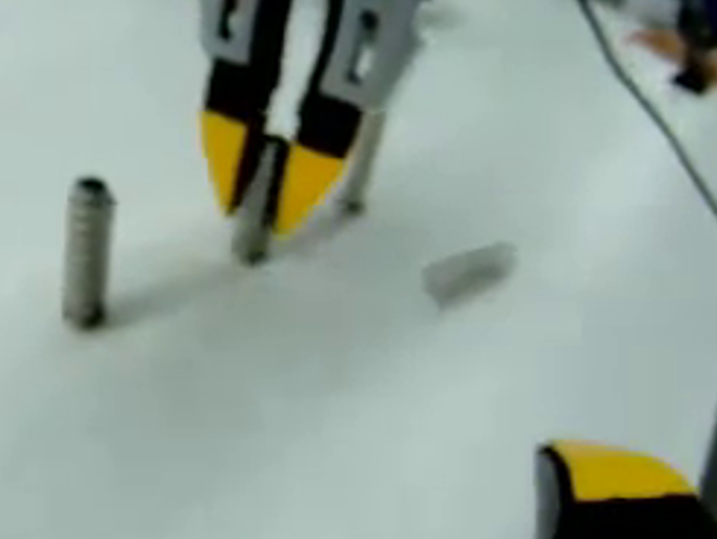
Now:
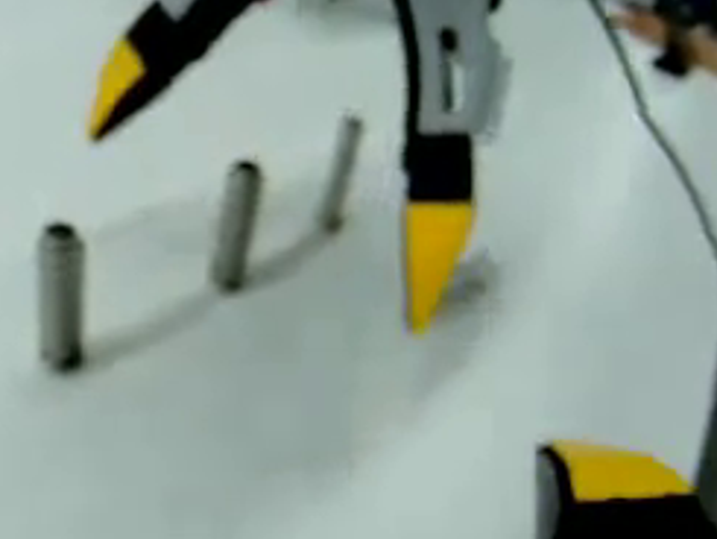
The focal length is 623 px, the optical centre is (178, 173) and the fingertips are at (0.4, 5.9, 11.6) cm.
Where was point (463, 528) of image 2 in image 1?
[467, 518]
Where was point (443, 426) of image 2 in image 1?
[453, 412]
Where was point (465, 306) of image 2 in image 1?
[481, 296]
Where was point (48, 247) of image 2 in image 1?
[77, 201]
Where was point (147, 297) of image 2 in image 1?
[170, 265]
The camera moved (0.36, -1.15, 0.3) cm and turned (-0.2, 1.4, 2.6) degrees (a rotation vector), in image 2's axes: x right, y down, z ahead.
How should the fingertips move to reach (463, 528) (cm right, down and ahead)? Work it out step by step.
Same point in image 1: (467, 518)
Lens distortion: too large to triangulate
Depth by eye: about 16.3 cm
Right of the camera: about 9.3 cm
Down from the camera: about 11.6 cm
Offset = (right, down, depth) - fingertips = (9.3, 11.6, 16.3) - (0.4, 5.9, 11.6) = (8.9, 5.7, 4.7) cm
Between the fingers? no
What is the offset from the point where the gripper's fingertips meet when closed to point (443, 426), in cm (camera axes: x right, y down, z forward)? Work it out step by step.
Same point in image 1: (453, 412)
Lens distortion: too large to triangulate
Depth by eye: about 20.3 cm
Right of the camera: about 9.8 cm
Down from the camera: about 9.4 cm
Offset = (right, down, depth) - fingertips = (9.8, 9.4, 20.3) - (0.4, 5.9, 11.6) = (9.4, 3.5, 8.7) cm
Between the fingers? no
